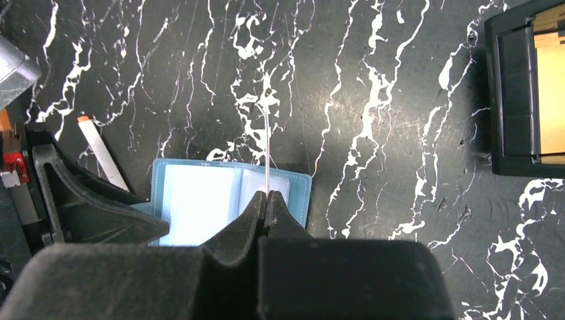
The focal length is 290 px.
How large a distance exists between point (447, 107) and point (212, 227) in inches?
9.44

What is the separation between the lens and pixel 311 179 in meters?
0.28

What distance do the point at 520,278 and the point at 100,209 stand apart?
349 millimetres

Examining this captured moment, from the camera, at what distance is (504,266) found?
25.4 cm

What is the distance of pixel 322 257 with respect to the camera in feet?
0.11

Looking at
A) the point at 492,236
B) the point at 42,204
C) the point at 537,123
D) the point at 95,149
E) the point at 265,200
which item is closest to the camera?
the point at 265,200

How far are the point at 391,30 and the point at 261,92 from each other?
0.423ft

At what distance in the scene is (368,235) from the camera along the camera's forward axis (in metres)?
0.27

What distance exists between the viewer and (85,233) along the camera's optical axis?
20.3 centimetres

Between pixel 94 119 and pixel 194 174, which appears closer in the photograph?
pixel 194 174

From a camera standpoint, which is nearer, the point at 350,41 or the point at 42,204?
the point at 42,204

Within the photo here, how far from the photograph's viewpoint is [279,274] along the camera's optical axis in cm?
3.2

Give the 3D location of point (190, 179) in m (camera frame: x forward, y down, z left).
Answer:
(0.267, 0.018, 0.084)

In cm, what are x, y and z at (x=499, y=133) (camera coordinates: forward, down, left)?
(21.9, -2.0, -16.5)

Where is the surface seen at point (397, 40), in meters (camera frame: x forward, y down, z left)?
(0.257, -0.105, -0.101)

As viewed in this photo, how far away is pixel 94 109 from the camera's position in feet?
1.04

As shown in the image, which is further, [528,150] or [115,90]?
[115,90]

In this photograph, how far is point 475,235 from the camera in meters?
0.26

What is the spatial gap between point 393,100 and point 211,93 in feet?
0.57

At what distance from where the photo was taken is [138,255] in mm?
33

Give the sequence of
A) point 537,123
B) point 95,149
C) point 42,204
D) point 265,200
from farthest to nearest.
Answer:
point 95,149, point 537,123, point 42,204, point 265,200

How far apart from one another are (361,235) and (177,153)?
0.20m

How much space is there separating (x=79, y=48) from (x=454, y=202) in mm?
412
